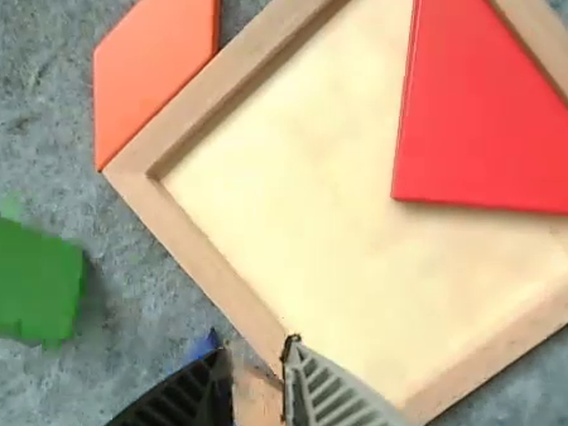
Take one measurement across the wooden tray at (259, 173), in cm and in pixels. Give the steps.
True size: about 12.3 cm
Edge pixels: (264, 12), (531, 348)
Apparent size = sqrt((531 - 264)^2 + (348 - 12)^2) = 429 px
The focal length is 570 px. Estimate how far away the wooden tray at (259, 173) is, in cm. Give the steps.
Distance = focal length * true size / apparent size = 570 * 12.3 / 429 = 16.3 cm
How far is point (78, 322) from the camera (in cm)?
19.2
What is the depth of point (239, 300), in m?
0.175
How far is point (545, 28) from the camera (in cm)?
14.9
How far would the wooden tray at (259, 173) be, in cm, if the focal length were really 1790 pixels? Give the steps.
Distance = focal length * true size / apparent size = 1790 * 12.3 / 429 = 51.3 cm
